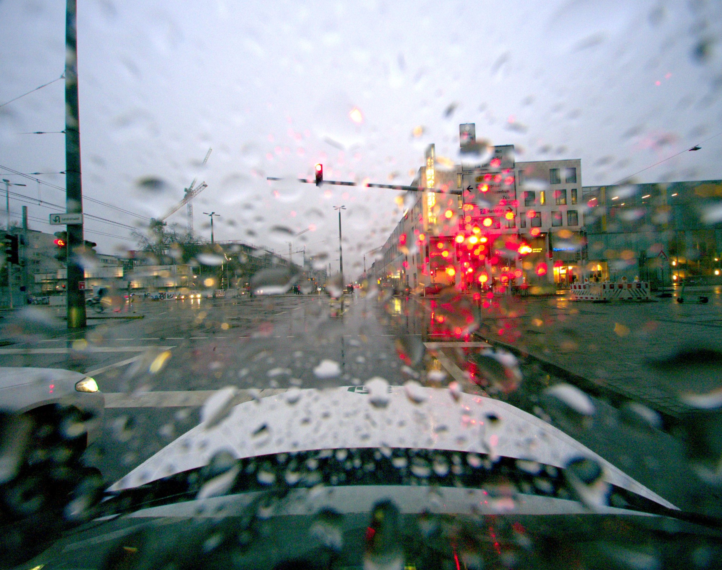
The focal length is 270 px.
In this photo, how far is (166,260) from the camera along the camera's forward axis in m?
78.0

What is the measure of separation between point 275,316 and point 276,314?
109 centimetres

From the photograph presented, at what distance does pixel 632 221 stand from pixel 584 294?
1852 inches

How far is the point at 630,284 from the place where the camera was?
14.7 m

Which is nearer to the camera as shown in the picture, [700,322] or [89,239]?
[700,322]

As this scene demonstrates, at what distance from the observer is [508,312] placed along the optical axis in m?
12.4

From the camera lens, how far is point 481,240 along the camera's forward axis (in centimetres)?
4803

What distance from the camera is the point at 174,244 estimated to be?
74.8 m

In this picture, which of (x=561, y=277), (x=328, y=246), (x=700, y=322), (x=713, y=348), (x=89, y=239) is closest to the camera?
(x=713, y=348)

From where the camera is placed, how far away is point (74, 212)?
10.0 meters

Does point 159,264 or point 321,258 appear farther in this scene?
point 159,264

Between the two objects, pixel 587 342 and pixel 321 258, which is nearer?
pixel 587 342

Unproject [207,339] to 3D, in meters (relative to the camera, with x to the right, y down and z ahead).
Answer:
(-4.58, 1.59, 7.81)

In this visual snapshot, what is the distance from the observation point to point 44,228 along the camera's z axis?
9796 millimetres

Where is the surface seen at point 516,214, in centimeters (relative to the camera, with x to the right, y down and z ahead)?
(576, -263, 1039)

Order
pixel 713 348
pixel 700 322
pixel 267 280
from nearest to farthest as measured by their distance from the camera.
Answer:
pixel 713 348 < pixel 700 322 < pixel 267 280

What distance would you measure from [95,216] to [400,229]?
162 ft

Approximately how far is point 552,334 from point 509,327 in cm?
150

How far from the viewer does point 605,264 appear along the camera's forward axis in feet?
55.6

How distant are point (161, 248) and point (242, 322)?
84953 mm

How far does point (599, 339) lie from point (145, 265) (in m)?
85.0

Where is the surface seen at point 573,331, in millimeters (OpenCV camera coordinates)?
(5729, 1299, 7441)

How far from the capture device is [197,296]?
54754mm
